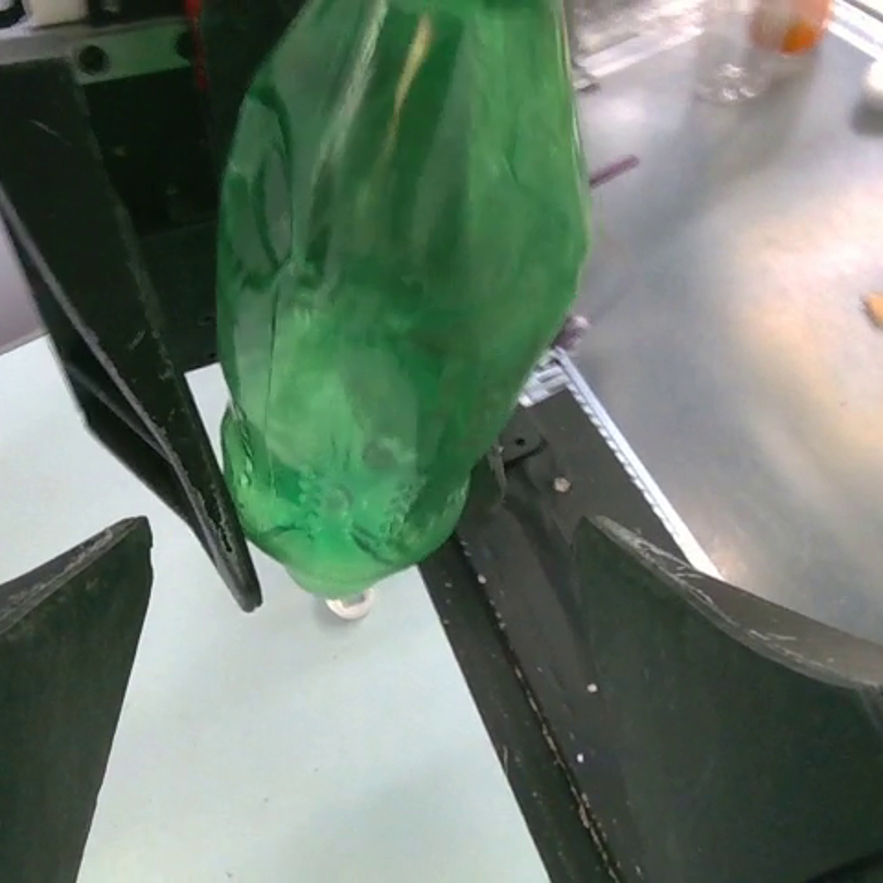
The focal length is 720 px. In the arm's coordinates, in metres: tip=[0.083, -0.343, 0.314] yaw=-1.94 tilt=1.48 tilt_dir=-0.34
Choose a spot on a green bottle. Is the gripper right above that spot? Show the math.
Green bottle: pixel (403, 247)
Where the gripper would land: (361, 532)
Error right in the image ≈ 0.023 m
Error up in the image ≈ 0.007 m
Image right, in the arm's axes = (cos(yaw), sin(yaw)) = (cos(-1.94), sin(-1.94)) = (-0.361, -0.933)
Image up, in the arm's axes = (-sin(yaw), cos(yaw)) = (0.933, -0.361)
Move = error right × image right + error up × image up = 0.023 × (-0.361, -0.933) + 0.007 × (0.933, -0.361) = (-0.002, -0.024) m
Goal = tip + move = (0.083, -0.343) + (-0.002, -0.024) = (0.081, -0.367) m
Distance to move = √((-0.002)² + (-0.024)²) = 0.024 m
Lined up (within 0.02 m)? 0.024 ≥ 0.02, so no
